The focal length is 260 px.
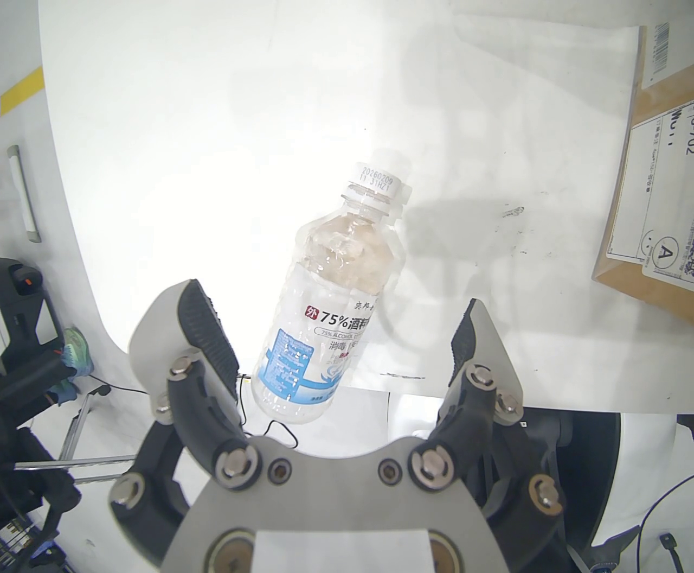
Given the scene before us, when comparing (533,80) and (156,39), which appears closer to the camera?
(533,80)

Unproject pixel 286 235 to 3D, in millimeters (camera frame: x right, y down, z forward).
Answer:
(-42, -44, 213)

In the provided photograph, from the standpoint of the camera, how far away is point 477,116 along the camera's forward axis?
17.0cm

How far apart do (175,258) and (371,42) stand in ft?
0.790

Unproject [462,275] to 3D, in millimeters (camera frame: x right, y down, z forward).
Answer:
(96, -10, 198)

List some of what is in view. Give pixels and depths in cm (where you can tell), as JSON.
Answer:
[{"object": "printed label", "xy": [664, 161]}, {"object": "white table", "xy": [217, 135], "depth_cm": 20.4}, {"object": "clear plastic bottle", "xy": [336, 293]}]

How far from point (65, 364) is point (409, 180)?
201.5cm

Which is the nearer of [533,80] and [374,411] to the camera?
[533,80]

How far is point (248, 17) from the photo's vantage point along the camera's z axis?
0.175 meters

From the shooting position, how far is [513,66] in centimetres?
15.6

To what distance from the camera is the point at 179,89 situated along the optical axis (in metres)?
0.199

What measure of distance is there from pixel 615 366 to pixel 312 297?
239 millimetres

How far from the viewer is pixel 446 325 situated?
0.208 meters

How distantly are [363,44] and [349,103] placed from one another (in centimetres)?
3.8

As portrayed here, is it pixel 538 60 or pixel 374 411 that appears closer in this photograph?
pixel 538 60

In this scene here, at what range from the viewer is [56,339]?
4.400 ft

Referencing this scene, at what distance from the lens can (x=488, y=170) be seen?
0.178 m

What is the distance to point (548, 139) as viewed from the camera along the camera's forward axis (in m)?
0.164
